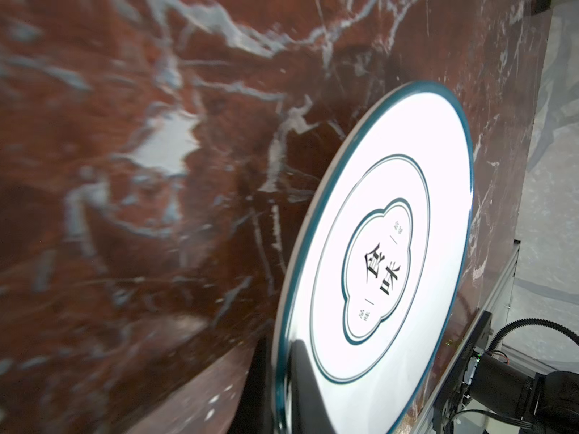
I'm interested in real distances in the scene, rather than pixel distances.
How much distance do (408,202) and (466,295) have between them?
0.874 feet

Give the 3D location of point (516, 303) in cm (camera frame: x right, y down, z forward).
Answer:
(54.1, 19.2, 58.5)

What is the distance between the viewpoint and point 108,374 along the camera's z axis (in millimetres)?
74

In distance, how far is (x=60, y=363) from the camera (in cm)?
6.6

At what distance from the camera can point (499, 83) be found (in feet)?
0.849

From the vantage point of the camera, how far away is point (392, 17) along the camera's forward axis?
12.8 centimetres

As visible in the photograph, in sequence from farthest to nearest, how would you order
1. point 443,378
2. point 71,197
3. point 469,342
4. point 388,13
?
point 469,342 → point 443,378 → point 388,13 → point 71,197

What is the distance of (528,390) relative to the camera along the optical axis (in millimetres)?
316

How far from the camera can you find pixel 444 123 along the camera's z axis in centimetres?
13.6

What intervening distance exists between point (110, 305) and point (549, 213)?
2.275 ft

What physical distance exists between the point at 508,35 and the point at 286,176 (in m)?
0.313

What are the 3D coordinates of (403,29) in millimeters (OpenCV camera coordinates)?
(64, -98, 136)

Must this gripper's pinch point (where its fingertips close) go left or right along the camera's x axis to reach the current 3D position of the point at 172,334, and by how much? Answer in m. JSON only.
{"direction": "left", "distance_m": 0.039}

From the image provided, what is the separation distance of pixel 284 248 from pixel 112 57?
0.271 feet

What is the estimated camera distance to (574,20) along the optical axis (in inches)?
14.92

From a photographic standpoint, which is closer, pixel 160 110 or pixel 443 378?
pixel 160 110

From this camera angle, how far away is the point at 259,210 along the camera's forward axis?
97 mm

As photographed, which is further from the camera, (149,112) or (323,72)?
(323,72)

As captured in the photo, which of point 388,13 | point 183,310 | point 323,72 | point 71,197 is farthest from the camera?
point 388,13

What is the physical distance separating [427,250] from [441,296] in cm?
4.6

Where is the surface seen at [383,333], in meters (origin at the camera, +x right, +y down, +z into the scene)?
(0.062, 0.073, 0.163)

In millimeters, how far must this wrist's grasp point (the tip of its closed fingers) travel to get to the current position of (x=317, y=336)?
24

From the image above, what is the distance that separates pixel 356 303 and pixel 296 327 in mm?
59

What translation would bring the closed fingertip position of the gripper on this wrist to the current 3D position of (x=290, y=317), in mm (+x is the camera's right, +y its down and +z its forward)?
(2, -21, -18)

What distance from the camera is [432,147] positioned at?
0.466ft

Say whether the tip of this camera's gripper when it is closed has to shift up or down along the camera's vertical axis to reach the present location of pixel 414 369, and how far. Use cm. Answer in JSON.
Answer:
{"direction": "down", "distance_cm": 5.8}
